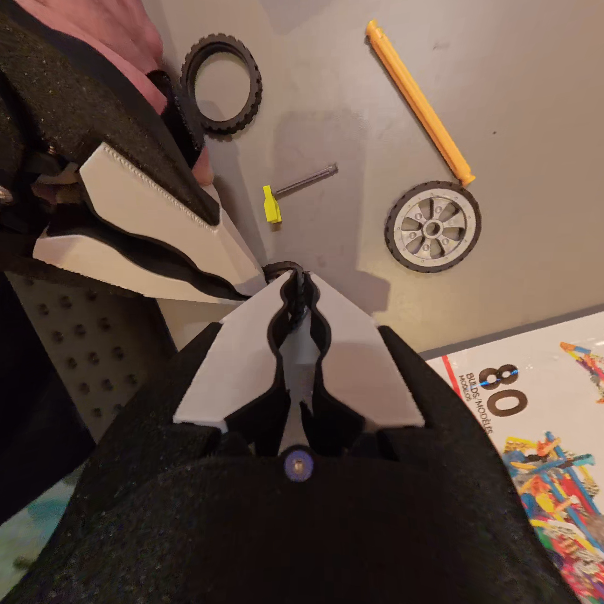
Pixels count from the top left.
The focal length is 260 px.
The camera is separated from the grey tabletop located at column 491, row 78 by 5 inches.
Seen from the camera, the spot at column 502, row 141 lies at a depth of 5 inches.
From the viewpoint of this photo, the dark perforated panel located at column 87, row 353 is 7 inches away.
For the long orange plastic rod located at column 420, row 101 versus the white printed toy box located at column 540, row 409, the deeper object is the white printed toy box.
In this photo, of the spot at column 208, row 63 and the spot at column 384, row 435, the one closer to the camera is the spot at column 384, row 435.
The direct distance between the spot at column 521, row 209 and the white printed toy box located at column 540, row 409 works out to 4 inches.
